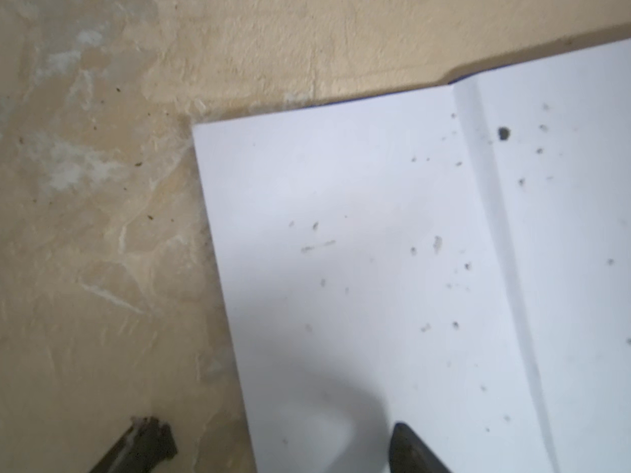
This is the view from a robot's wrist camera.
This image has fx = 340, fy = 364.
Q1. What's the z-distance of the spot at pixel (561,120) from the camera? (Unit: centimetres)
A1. 11.3

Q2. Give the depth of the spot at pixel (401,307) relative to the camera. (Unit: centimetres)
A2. 10.1

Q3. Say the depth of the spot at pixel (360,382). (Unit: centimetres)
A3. 9.7

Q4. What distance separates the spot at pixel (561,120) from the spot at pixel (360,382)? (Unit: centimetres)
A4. 9.5

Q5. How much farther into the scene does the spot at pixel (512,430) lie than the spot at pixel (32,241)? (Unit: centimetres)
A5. 2.1

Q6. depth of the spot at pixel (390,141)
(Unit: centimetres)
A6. 10.3

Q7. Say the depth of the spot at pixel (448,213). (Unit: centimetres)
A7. 10.5

